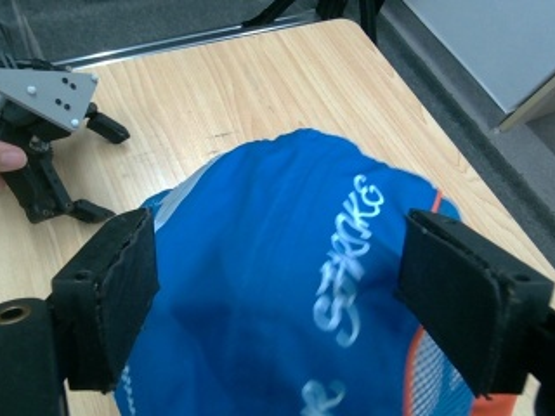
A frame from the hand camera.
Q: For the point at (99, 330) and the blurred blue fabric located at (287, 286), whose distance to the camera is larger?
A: The more distant is the blurred blue fabric located at (287, 286).
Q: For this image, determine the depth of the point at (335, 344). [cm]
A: The depth is 11.8 cm.
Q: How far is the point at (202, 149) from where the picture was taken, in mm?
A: Roughly 417 mm from the viewpoint.
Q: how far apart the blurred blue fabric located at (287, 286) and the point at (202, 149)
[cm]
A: About 32.1 cm, straight-line.
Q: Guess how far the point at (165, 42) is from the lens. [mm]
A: About 1261 mm.
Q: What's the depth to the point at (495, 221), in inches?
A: The camera is 18.2 in from the point at (495, 221).
